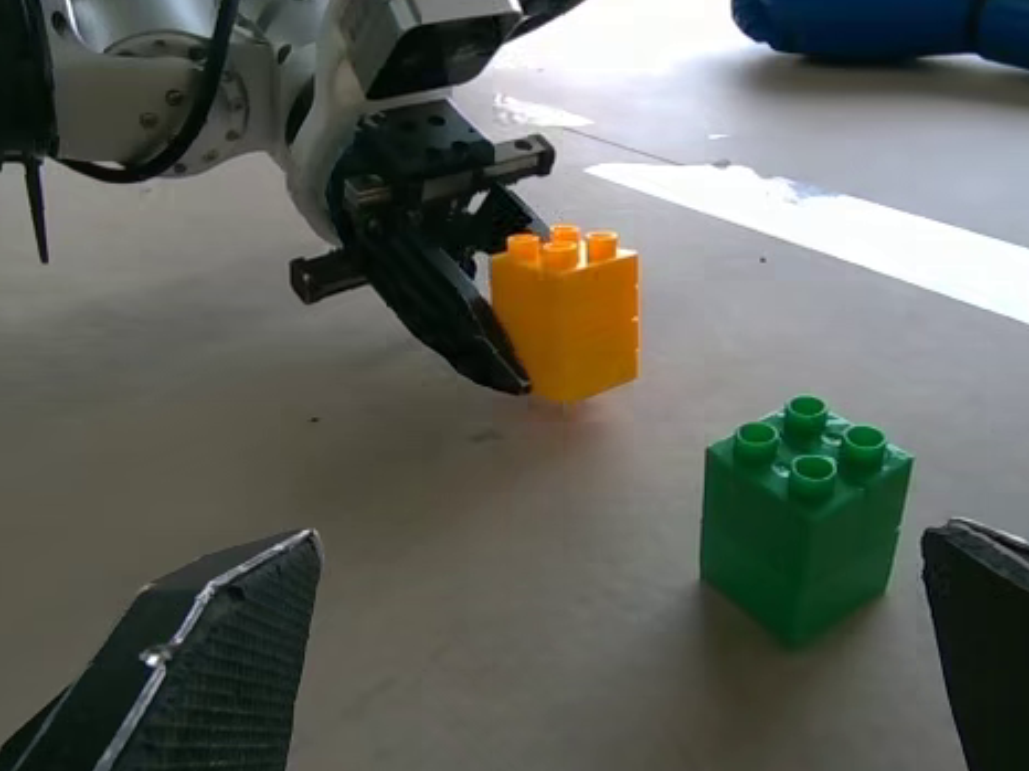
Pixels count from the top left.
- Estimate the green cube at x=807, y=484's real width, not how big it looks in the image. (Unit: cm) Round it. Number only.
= 4
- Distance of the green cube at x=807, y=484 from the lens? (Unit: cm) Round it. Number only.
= 17
